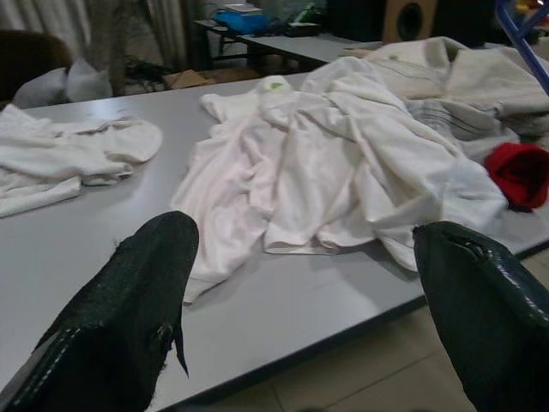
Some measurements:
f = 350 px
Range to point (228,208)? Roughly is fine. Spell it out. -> thirteen inches
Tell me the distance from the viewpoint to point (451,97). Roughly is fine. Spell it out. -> nineteen inches
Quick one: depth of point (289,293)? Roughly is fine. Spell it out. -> ten inches
